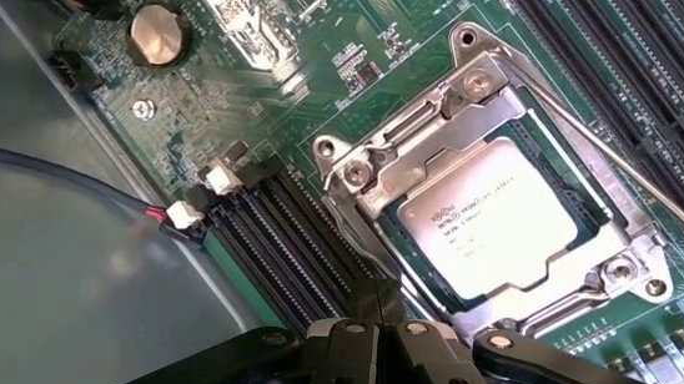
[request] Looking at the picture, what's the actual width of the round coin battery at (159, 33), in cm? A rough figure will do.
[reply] I'd estimate 2 cm.
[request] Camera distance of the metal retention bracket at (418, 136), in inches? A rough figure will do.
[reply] Looks like 6 in.
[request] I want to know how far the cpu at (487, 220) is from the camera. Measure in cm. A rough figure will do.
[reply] 15 cm or so.
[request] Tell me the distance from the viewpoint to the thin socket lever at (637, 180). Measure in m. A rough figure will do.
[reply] Close to 0.14 m.
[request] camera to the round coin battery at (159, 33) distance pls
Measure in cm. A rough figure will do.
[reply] Estimated at 17 cm.
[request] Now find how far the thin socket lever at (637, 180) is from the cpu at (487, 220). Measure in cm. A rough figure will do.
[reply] Looks like 4 cm.
